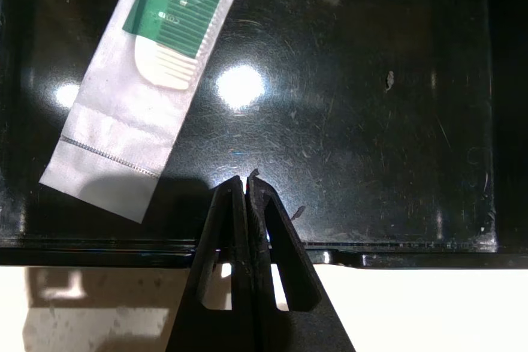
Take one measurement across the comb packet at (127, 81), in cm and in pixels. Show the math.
Actual size ≈ 4.1 cm
Endpoints: (88, 65), (188, 107)
Size in pixels = √((188 - 88)² + (107 - 65)²) = 108 px
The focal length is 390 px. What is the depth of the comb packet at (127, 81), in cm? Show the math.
Depth = focal length × actual size / size in pixels = 390 × 4.1 / 108 = 14.8 cm
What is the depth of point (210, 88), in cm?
14.8
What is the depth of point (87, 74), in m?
0.146
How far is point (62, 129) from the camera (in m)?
0.146
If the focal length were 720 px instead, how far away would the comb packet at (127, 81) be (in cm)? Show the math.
Depth = focal length × actual size / size in pixels = 720 × 4.1 / 108 = 27.3 cm
